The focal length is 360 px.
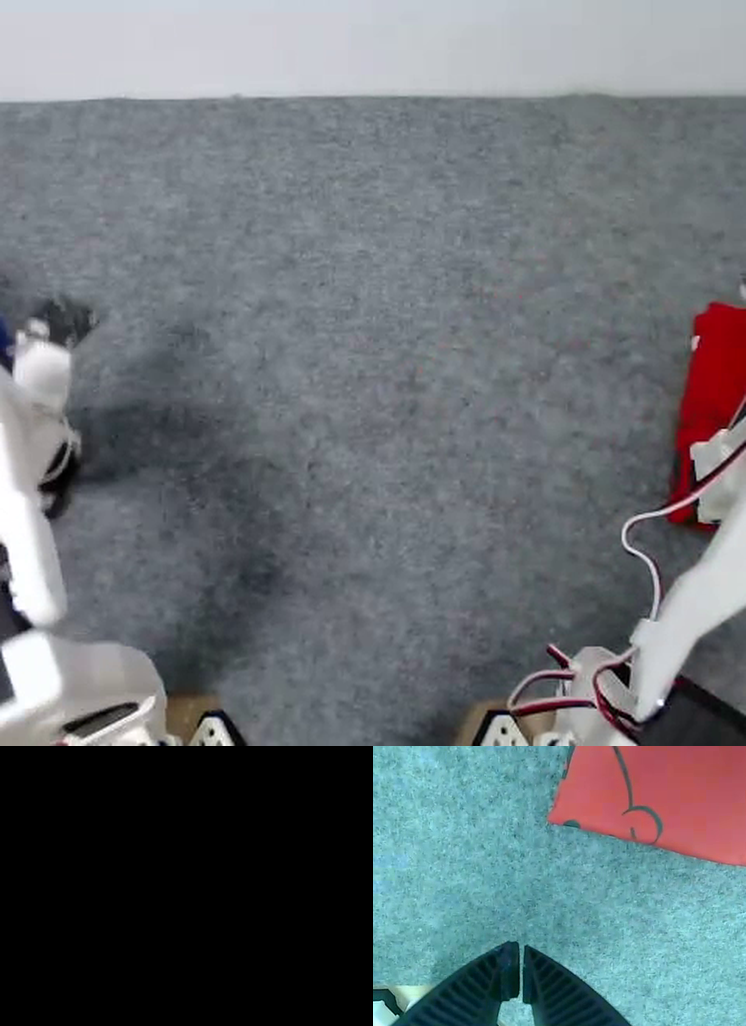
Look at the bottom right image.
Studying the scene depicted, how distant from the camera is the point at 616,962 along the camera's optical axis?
0.816ft

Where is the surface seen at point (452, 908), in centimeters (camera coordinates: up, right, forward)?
(-1.4, -6.8, 22.8)

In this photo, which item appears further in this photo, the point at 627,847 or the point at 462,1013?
the point at 627,847

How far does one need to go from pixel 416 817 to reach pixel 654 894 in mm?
150

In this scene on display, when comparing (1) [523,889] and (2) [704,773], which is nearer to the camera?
(2) [704,773]

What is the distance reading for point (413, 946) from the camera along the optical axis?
236 mm

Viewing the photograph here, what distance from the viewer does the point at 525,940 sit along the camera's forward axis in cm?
23.9

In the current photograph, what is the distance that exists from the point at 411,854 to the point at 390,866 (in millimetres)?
15

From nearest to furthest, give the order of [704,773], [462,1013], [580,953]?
[462,1013], [704,773], [580,953]

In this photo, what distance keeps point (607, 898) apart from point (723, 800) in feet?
0.275

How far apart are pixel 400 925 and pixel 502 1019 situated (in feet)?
0.321

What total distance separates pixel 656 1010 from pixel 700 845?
0.130 meters

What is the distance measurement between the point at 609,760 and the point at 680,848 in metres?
0.061

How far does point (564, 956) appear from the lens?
245 millimetres

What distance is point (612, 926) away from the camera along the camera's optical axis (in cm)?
23.8

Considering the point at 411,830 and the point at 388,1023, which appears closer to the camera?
the point at 411,830

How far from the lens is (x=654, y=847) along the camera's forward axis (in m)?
0.221

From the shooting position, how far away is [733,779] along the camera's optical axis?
189mm

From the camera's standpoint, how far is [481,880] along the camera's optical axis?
0.729ft

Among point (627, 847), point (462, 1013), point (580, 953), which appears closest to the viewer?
point (462, 1013)

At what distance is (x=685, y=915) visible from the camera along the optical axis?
23.8cm

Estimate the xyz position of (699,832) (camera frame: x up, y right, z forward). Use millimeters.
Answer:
(28, 74, 198)

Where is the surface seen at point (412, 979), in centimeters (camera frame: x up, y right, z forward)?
(-6.4, -10.0, 24.5)
